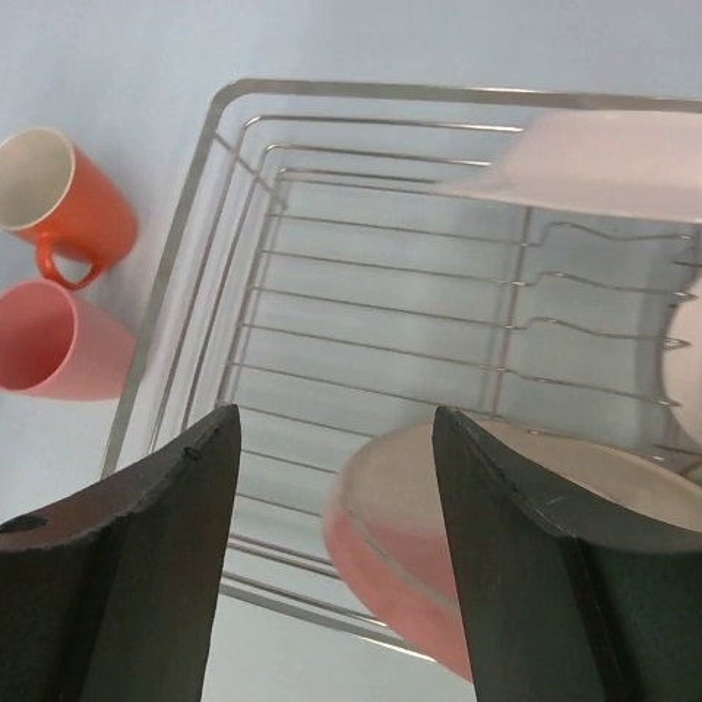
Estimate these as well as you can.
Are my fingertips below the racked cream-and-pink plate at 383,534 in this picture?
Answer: No.
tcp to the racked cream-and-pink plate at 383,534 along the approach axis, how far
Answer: I'd say 0.7 cm.
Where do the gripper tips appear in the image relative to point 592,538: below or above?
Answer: The gripper tips appear above point 592,538 in the image.
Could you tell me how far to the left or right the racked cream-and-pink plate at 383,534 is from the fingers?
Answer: 1.9 cm to the right, approximately.
